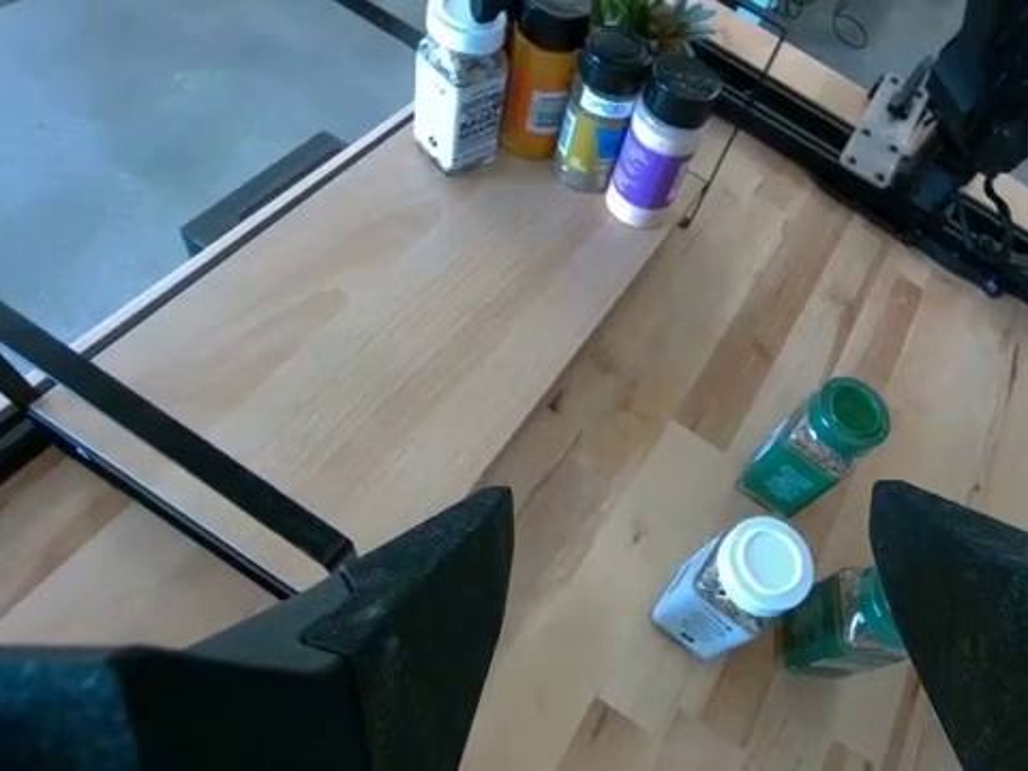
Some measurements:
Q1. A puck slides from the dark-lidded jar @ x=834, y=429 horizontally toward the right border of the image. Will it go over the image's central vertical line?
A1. No

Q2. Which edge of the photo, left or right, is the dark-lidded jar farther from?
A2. Left

